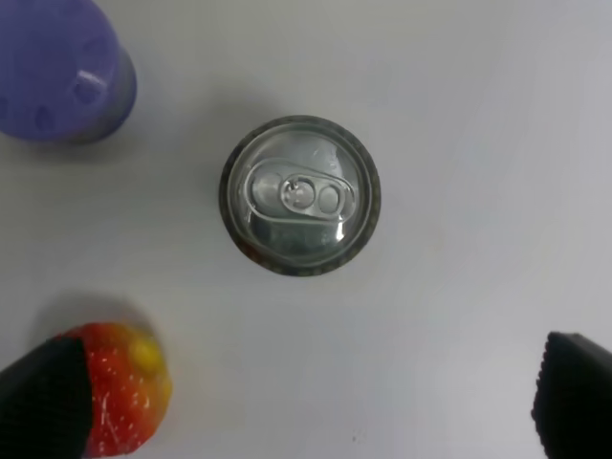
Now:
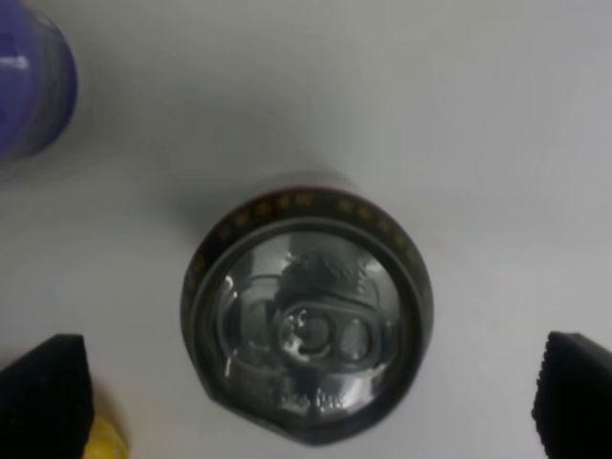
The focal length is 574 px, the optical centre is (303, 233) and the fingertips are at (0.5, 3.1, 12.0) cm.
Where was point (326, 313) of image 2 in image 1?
[310, 181]
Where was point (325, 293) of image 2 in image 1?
[310, 169]
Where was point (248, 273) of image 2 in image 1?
[263, 158]
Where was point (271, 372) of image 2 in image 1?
[276, 221]
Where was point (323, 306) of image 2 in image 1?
[309, 177]
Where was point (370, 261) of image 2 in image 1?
[339, 152]
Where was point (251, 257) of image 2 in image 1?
[265, 148]
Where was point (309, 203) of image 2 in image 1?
[300, 119]
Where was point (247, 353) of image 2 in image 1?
[261, 207]
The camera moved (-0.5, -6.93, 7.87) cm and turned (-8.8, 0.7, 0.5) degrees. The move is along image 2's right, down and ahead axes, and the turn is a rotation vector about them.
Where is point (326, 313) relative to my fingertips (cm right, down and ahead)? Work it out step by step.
Same point in image 1: (310, 181)
Lens distortion: small
With the camera's turn undone = (310, 181) rotated by (8.8, -0.7, -0.5) degrees = (302, 90)
Shift in y = 90 - 313 = -223 px
Pixels from centre = 90 - 233 = -143 px
Depth = (focal length · move down - pixels from centre · move ahead) / shift = (574 · (-6.93) - (-143) · 7.87) / (-223) = (-3977.82 - (-1125.41)) / (-223) = -2852.41 / (-223) = 12.8 cm
Right of the camera = (x - centre x) · depth / focal length = (326 - 303) · 12.8 / 574 = 0.5 cm
Down from the camera = (y - centre y) · depth / focal length = (313 - 233) · 12.8 / 574 = 1.8 cm
From the fingertips = (right, down, depth) - fingertips = (0.5, 1.8, 12.8) - (0.5, 3.1, 12.0) = (0.0, -1.3, 0.8) cm
Would closing now pinch that exact spot? maybe
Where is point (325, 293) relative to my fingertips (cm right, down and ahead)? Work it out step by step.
Same point in image 1: (310, 169)
Lens distortion: small
With the camera's turn undone = (310, 169) rotated by (8.8, -0.7, -0.5) degrees = (302, 77)
Shift in y = 77 - 293 = -216 px
Pixels from centre = 77 - 233 = -156 px
Depth = (focal length · move down - pixels from centre · move ahead) / shift = (574 · (-6.93) - (-156) · 7.87) / (-216) = (-3977.82 - (-1227.72)) / (-216) = -2750.1 / (-216) = 12.7 cm
Right of the camera = (x - centre x) · depth / focal length = (325 - 303) · 12.7 / 574 = 0.5 cm
Down from the camera = (y - centre y) · depth / focal length = (293 - 233) · 12.7 / 574 = 1.3 cm
From the fingertips = (right, down, depth) - fingertips = (0.5, 1.3, 12.7) - (0.5, 3.1, 12.0) = (0.0, -1.8, 0.7) cm
Would closing now pinch that exact spot? maybe
